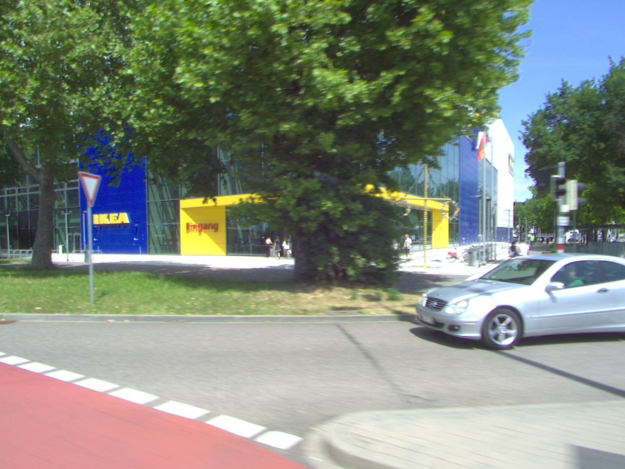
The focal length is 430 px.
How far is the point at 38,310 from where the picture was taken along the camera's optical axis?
365 inches

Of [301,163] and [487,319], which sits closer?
[487,319]

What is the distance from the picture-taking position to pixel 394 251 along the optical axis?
13.1 metres

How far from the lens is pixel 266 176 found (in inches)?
487

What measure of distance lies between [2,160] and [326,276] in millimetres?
41650

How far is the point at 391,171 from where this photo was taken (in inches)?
516

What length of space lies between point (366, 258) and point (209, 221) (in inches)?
1172

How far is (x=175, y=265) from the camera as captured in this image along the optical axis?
98.8 ft

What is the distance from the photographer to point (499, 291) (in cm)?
695

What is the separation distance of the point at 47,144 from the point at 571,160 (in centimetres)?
2489

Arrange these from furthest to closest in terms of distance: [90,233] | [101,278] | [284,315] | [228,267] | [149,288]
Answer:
[90,233], [228,267], [101,278], [149,288], [284,315]

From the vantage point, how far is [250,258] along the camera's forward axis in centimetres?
3492

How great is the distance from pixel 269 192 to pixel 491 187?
79.2 feet

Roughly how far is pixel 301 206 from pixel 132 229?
123ft

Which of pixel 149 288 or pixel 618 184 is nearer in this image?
pixel 149 288

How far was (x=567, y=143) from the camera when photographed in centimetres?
2475

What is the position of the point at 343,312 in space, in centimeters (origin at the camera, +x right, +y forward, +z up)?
(67, 945, -164)

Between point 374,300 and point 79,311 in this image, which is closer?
point 79,311

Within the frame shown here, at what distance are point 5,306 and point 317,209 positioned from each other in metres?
7.60

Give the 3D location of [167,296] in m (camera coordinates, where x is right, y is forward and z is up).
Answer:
(-3.70, 10.85, -1.53)

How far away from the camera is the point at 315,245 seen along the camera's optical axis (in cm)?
1251

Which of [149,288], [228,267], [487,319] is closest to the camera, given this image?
[487,319]

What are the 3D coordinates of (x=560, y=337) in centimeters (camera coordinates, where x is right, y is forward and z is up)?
(424, 760, -170)
